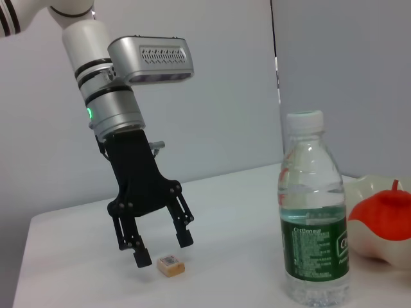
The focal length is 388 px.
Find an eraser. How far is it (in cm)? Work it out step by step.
Pixel: (171, 266)
Opposite edges: (159, 270), (180, 261)
Apparent span = √((180 − 159)² + (270 − 261)²) = 23 px
Actual span ≈ 2.8 cm
Depth = focal length × actual span ÷ apparent span = 388 × 2.8 ÷ 23 = 47.2 cm
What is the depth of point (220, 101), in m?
0.898
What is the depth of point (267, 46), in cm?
91.9
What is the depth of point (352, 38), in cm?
70.8
